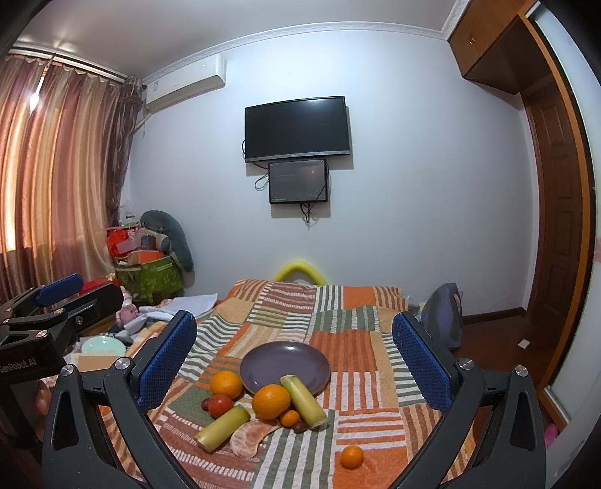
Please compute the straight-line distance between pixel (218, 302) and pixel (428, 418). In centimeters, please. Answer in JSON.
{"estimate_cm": 105}
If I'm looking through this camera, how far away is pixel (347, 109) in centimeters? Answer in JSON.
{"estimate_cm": 139}
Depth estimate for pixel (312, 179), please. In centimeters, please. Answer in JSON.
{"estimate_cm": 145}
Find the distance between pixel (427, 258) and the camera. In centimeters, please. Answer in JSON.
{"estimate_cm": 146}
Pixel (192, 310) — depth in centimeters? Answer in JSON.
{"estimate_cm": 98}
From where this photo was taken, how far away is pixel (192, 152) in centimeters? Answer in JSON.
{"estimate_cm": 168}
